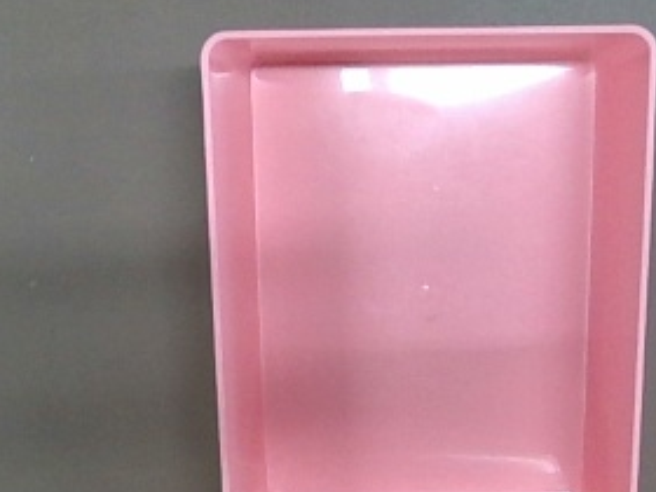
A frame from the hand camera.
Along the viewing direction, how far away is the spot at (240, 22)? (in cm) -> Estimated at 58.1 centimetres.
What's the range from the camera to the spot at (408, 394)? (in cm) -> 61.0 centimetres.
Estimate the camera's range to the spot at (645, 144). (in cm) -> It's roughly 48.2 centimetres from the lens.
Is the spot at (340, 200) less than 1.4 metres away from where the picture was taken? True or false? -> True.
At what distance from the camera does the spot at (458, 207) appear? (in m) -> Its depth is about 0.588 metres.
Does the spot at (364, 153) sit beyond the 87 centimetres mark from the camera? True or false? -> False.
